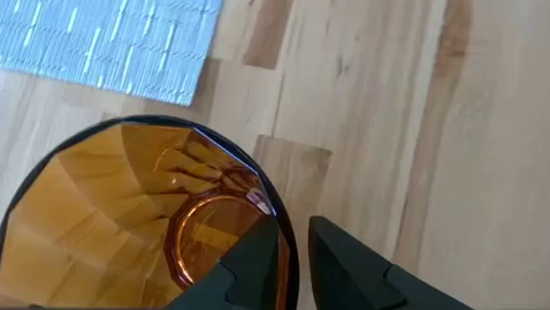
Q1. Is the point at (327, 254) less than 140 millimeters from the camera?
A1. yes

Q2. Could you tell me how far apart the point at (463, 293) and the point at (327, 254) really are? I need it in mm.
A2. My estimate is 168 millimeters.

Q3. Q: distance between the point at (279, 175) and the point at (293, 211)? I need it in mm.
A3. It comes to 23 millimeters.

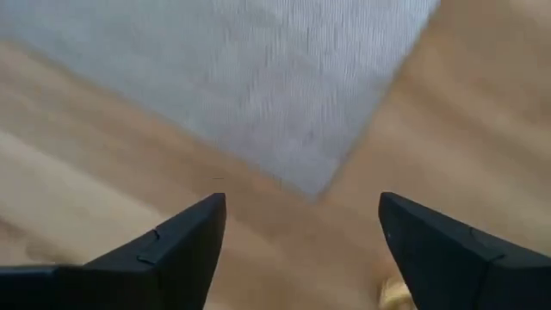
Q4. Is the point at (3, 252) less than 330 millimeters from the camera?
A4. yes

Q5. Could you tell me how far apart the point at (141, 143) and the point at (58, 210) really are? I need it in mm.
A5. My estimate is 58 millimeters.

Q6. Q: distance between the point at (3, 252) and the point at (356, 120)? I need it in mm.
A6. It comes to 192 millimeters.

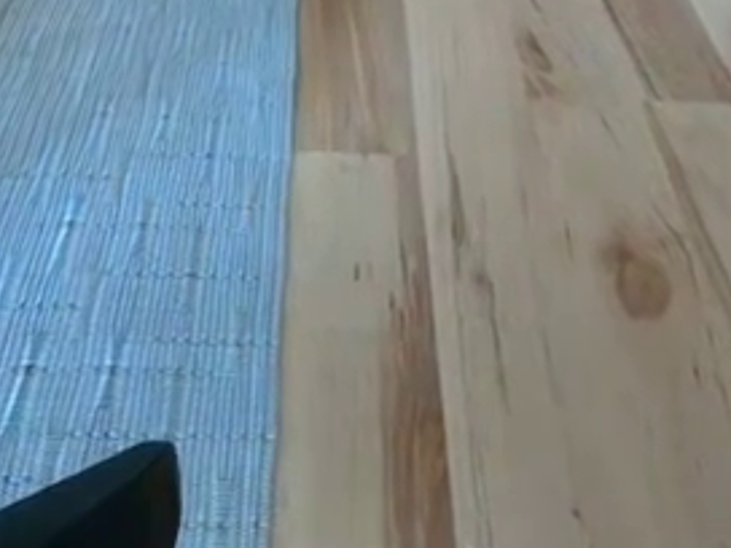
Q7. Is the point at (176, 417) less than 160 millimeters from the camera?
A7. no

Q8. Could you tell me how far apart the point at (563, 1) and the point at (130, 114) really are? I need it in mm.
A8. My estimate is 198 millimeters.

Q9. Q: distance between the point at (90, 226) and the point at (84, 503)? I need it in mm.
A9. It comes to 194 millimeters.

